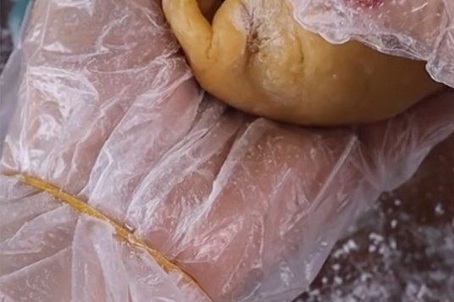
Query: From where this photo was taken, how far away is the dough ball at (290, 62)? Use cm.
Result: 29.7 cm from the camera.
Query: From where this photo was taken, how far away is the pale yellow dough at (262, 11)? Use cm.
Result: 29.6 cm from the camera.
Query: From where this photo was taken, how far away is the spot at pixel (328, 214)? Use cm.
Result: 32.2 cm from the camera.
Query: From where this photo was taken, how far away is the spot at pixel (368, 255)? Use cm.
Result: 37.0 cm from the camera.
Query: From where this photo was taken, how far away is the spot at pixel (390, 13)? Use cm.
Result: 26.8 cm from the camera.
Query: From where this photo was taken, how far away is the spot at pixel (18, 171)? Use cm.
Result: 30.7 cm from the camera.
